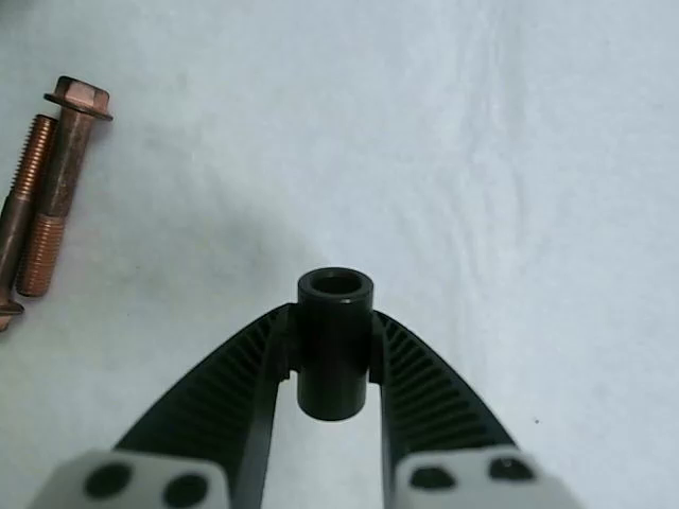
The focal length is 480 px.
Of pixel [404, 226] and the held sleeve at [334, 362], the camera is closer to the held sleeve at [334, 362].
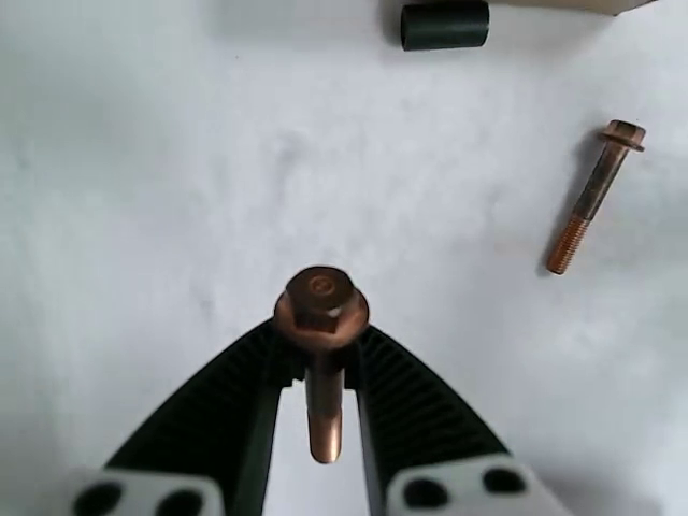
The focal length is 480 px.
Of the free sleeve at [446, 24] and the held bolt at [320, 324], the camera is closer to the held bolt.
